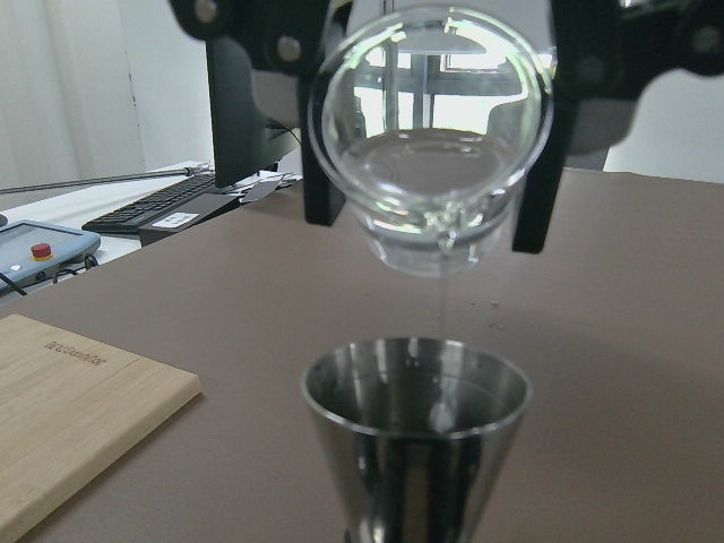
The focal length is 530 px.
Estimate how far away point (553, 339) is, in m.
0.513
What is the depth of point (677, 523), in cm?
31.8
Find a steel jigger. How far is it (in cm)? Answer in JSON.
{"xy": [417, 420], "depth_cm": 12.4}
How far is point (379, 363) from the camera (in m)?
0.124
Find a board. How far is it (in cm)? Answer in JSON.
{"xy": [57, 397], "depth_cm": 40.2}
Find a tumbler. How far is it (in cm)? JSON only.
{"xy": [430, 146], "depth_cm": 11.8}
